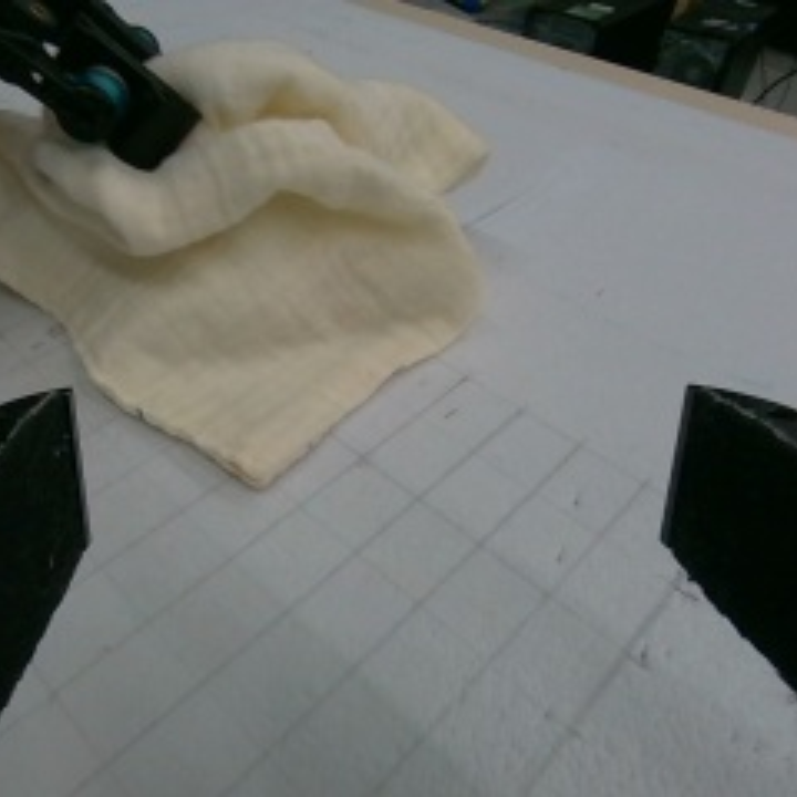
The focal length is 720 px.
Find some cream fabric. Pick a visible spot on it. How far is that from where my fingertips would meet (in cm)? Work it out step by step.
Where the fingertips would meet: pixel (355, 439), depth ≈ 11.2 cm
Cream fabric: pixel (254, 273), depth ≈ 21.6 cm
Ahead = object depth - fingertip depth = 21.6 - 11.2 = 10.4 cm
Right of the fingertips ≈ -2.2 cm
Down from the fingertips ≈ -4.3 cm
Total distance = √(ahead² + right² + down²) = √(10.4² + (-2.2)² + (-4.3)²) = 11.5 cm
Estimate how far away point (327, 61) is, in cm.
41.8
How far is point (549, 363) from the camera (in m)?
0.226
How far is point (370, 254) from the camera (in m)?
0.219
